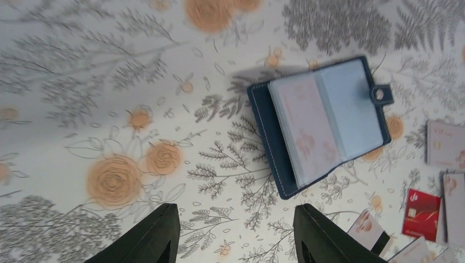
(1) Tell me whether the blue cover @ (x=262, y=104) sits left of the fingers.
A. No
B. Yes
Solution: A.
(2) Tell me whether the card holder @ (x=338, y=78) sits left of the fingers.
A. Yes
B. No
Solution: B.
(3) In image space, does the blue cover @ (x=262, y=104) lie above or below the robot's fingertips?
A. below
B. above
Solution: B.
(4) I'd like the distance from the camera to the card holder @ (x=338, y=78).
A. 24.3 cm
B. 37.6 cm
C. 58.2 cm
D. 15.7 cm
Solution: A.
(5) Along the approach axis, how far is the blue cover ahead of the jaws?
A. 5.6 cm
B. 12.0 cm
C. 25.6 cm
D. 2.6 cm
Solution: B.
